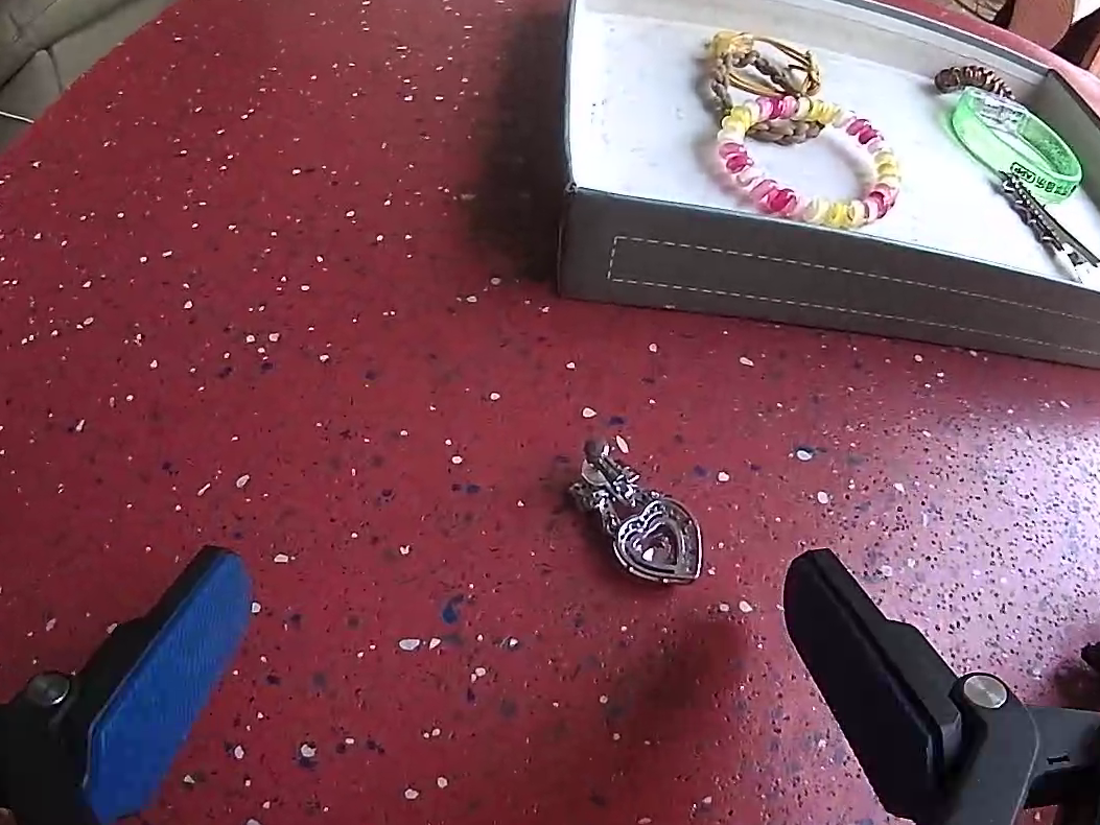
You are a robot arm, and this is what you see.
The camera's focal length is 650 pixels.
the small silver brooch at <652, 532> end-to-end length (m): 0.032
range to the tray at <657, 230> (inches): 5.7
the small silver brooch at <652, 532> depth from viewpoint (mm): 128
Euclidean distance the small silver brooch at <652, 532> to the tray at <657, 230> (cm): 6.9
